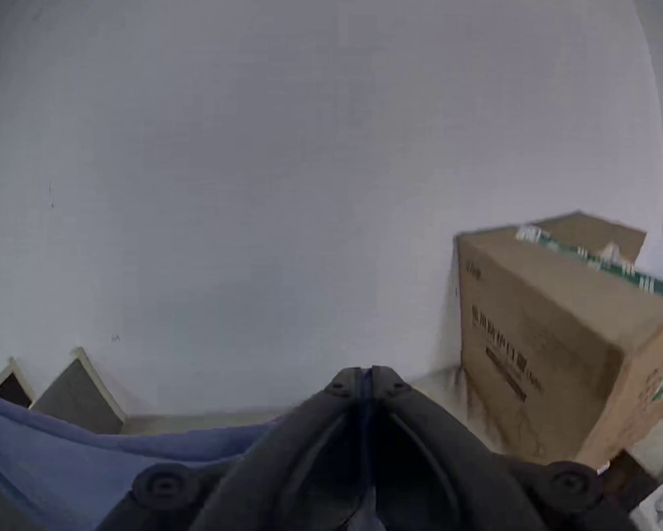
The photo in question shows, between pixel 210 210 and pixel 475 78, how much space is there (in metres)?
0.811

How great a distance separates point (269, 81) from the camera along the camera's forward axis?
607 millimetres

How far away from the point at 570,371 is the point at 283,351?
30.08 inches

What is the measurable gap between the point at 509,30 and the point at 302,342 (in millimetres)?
1154

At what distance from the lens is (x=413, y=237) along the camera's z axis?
0.759 meters

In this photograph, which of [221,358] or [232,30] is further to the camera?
[221,358]

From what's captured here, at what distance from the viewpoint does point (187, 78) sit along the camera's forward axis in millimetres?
591

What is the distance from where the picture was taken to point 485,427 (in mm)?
699

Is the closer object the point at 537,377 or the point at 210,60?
the point at 537,377

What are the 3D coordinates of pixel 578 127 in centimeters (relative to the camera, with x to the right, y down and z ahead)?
(79.1, -45.2, 60.6)

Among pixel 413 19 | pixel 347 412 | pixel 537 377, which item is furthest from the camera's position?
pixel 413 19

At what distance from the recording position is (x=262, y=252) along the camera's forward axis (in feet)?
2.494

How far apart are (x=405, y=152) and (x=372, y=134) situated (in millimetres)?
98

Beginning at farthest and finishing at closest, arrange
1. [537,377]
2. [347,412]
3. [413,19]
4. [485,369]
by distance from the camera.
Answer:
[485,369], [413,19], [537,377], [347,412]

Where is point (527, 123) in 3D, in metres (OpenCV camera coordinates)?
(0.567, -0.418, 0.625)

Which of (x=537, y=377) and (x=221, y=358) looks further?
(x=221, y=358)

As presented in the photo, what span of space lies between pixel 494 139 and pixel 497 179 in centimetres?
11.6

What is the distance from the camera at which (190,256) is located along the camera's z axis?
2.483 feet

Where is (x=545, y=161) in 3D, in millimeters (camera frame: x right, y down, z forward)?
(648, -319, 661)

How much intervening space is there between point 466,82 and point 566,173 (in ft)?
1.480

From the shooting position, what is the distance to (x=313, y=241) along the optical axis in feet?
2.477

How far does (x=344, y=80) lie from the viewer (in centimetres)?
61.1

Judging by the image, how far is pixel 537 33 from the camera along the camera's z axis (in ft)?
1.662
